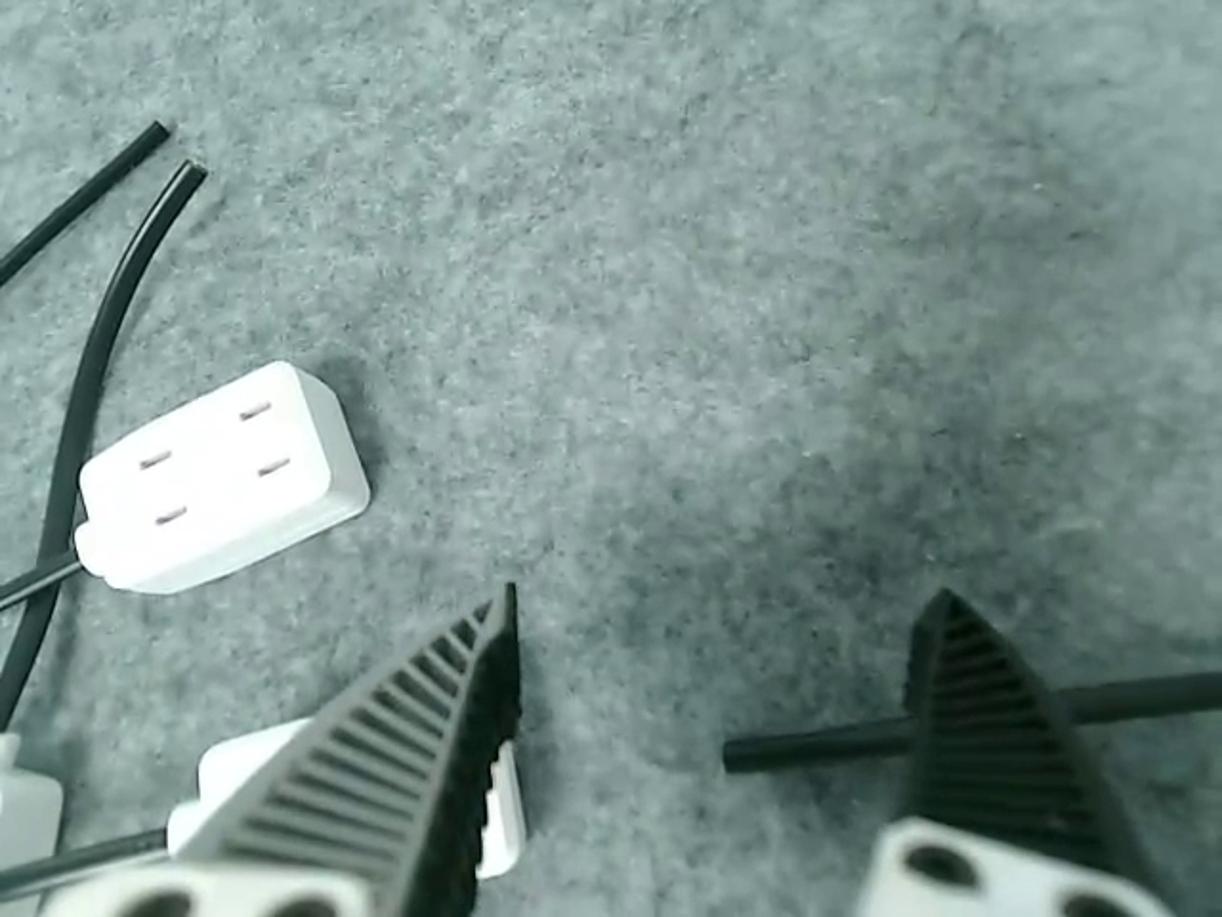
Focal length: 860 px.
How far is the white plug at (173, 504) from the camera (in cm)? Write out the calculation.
True size ~ 5.7 cm
Endpoints: (76, 550), (344, 424)
Apparent size = sqrt((344 - 76)**2 + (550 - 424)**2) = 296 px
Distance from the camera = focal length * true size / apparent size = 860 * 5.7 / 296 = 16.6 cm
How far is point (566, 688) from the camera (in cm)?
15.7
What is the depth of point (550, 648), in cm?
16.0
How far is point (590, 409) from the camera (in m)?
0.169
